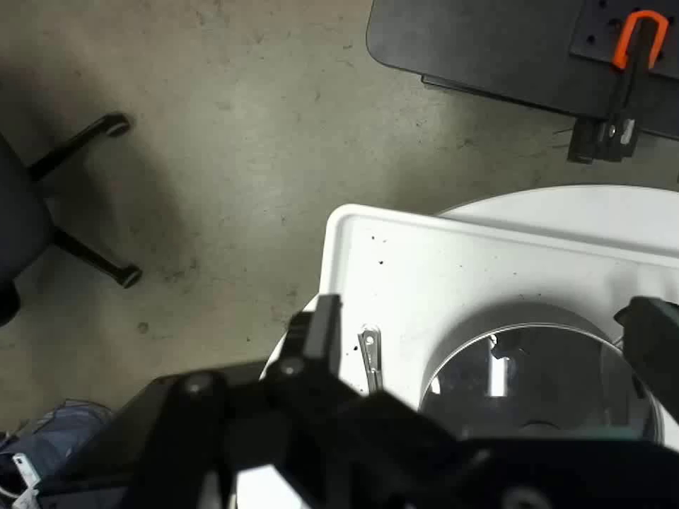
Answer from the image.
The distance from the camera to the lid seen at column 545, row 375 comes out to 58.6 centimetres.
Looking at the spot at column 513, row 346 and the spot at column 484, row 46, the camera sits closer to the spot at column 484, row 46.
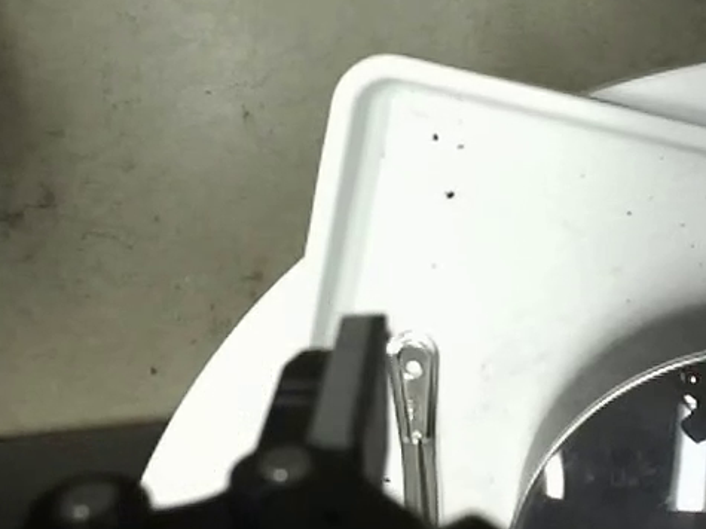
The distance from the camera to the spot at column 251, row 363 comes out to 67.0 centimetres.
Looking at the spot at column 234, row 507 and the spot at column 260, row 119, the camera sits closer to the spot at column 234, row 507.
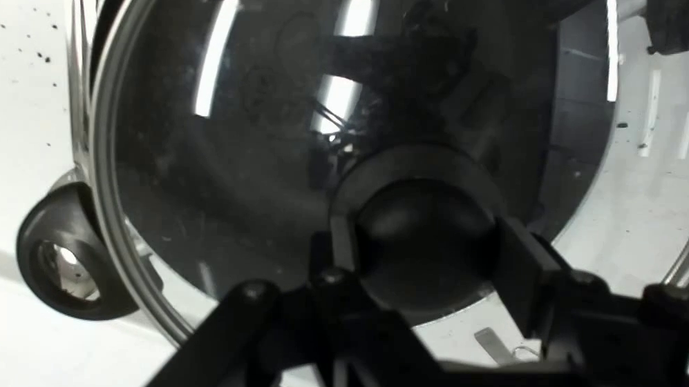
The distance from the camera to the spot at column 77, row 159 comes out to 38.2 centimetres.
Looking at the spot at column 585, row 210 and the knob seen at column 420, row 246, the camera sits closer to the knob seen at column 420, row 246.
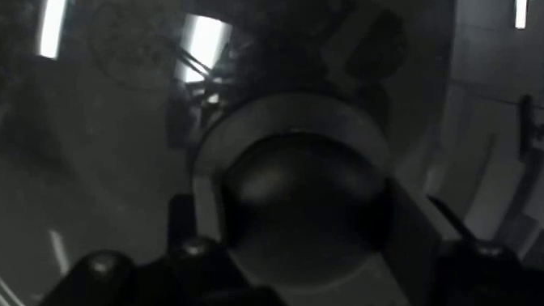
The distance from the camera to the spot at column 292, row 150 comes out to 16.4 centimetres.
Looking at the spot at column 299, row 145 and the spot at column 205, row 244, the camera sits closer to the spot at column 205, row 244.
